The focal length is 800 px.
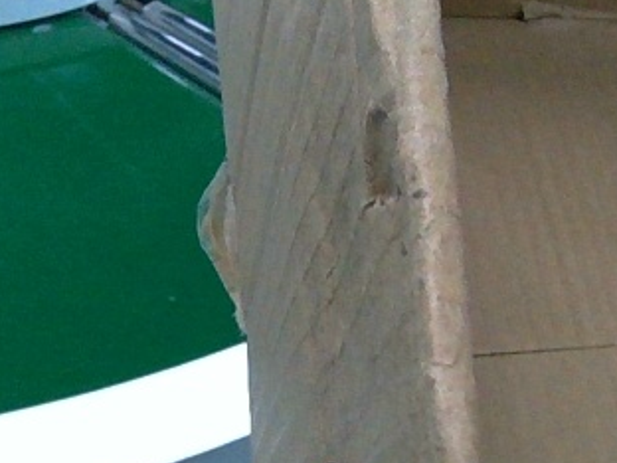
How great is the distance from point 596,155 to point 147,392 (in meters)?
0.241

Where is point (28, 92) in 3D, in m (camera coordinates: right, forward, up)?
(-0.244, 0.711, 0.121)

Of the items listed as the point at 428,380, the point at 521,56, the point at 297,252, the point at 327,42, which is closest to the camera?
the point at 428,380

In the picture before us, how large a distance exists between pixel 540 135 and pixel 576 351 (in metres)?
0.092

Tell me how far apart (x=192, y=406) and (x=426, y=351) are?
35.0cm

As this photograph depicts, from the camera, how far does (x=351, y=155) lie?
8.3cm

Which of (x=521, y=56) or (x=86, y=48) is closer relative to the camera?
(x=521, y=56)

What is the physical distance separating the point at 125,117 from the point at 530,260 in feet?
1.541

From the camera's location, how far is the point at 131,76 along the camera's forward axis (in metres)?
0.733

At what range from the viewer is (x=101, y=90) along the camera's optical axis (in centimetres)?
71.6

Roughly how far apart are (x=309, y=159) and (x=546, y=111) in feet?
0.820

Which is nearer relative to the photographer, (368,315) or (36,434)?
(368,315)

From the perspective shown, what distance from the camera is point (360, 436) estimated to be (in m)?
0.084

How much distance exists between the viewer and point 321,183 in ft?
0.321

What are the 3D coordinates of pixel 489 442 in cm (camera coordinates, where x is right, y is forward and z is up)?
(5.8, 25.3, -6.8)

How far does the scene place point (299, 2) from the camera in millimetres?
105

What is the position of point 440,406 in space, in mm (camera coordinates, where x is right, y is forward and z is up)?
(11, 64, -14)

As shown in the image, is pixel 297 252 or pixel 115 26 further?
pixel 115 26

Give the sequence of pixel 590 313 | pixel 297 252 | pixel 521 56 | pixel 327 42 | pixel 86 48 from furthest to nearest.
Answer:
pixel 86 48
pixel 521 56
pixel 590 313
pixel 297 252
pixel 327 42

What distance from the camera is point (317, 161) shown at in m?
0.099

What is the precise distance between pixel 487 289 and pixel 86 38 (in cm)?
59.5

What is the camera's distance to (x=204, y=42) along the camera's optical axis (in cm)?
76.6

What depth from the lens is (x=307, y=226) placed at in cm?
10.8
